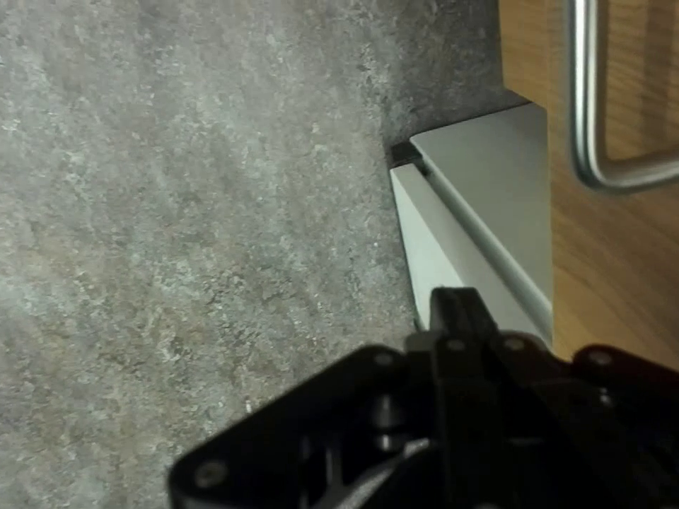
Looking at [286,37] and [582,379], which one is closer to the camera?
[582,379]

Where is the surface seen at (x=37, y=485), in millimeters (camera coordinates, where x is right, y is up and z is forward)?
(-692, -530, 1214)

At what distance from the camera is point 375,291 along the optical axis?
1.05m

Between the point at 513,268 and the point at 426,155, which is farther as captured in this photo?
the point at 426,155

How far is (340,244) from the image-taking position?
3.267 feet

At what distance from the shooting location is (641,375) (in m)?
0.11

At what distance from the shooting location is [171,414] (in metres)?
1.16

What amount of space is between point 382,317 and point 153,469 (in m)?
0.66

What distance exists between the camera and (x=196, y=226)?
94.8cm

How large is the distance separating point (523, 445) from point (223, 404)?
1139 mm

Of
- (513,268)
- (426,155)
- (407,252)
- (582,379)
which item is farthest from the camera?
(407,252)

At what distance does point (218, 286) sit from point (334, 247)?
239mm

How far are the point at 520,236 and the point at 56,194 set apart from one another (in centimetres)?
76.0

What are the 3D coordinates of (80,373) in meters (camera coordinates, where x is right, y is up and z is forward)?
(-0.527, -0.243, 1.076)

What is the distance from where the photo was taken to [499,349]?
0.407 ft

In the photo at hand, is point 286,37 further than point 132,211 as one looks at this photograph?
No

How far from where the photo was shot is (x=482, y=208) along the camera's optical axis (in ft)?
2.03

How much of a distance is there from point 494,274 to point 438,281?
0.502ft

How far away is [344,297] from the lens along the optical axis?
1.05m

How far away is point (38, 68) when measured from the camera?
0.80 m

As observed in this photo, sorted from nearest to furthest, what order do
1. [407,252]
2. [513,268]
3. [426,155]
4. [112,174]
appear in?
1. [513,268]
2. [426,155]
3. [112,174]
4. [407,252]

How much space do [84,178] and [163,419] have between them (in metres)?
0.57

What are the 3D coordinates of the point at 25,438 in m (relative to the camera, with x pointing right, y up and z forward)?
(-0.677, -0.398, 1.143)
